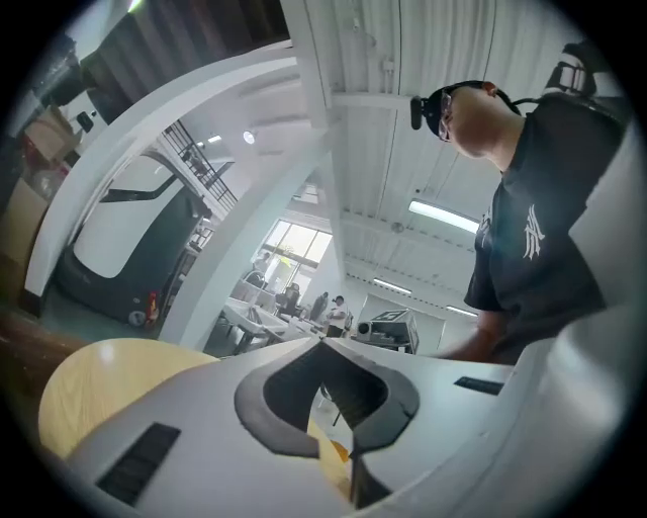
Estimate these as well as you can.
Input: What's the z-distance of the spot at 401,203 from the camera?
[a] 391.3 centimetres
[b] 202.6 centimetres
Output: [b] 202.6 centimetres
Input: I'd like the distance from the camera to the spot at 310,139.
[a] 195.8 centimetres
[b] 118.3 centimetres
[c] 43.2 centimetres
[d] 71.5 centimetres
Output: [b] 118.3 centimetres
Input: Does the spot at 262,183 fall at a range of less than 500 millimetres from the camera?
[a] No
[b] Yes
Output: [a] No
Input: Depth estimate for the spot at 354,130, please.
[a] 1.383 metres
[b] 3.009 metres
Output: [a] 1.383 metres
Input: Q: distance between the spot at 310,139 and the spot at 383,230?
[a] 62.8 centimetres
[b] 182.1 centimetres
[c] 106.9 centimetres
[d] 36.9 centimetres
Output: [b] 182.1 centimetres
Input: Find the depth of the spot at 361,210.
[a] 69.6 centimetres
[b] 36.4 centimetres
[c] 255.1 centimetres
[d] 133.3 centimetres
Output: [c] 255.1 centimetres
